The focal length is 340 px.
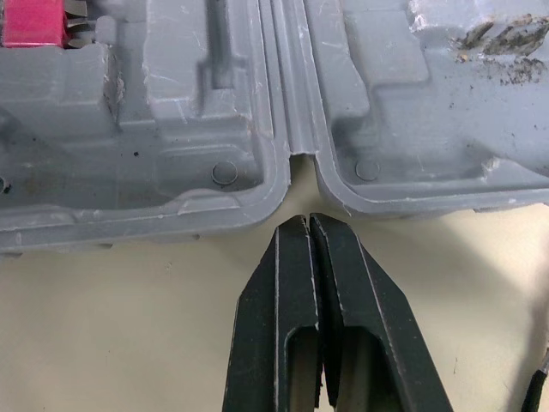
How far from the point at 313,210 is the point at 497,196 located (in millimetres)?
51

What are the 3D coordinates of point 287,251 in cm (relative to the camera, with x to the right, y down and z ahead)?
(0.3, 0.9, 7.3)

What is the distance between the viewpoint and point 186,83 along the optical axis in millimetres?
99

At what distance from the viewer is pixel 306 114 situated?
95 millimetres

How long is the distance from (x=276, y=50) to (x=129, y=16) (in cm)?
5.8

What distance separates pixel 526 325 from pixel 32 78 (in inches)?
6.65

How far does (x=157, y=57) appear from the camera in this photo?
101 millimetres

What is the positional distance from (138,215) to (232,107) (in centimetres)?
4.3

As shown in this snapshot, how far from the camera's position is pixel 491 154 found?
0.364ft

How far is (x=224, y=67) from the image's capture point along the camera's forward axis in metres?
0.10

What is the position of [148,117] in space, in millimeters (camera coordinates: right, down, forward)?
(-41, -29, 108)

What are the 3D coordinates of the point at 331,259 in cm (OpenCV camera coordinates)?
(1.2, 1.1, 6.9)

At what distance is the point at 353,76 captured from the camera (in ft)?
0.34

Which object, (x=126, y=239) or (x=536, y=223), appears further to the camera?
(x=536, y=223)

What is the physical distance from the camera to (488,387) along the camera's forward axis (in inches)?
3.85

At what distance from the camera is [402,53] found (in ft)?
0.38

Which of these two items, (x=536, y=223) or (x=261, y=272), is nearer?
(x=261, y=272)

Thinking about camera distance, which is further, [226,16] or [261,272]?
[226,16]

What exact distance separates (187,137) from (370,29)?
7.3 cm

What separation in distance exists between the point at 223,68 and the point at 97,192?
55mm

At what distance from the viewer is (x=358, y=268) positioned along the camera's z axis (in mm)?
68
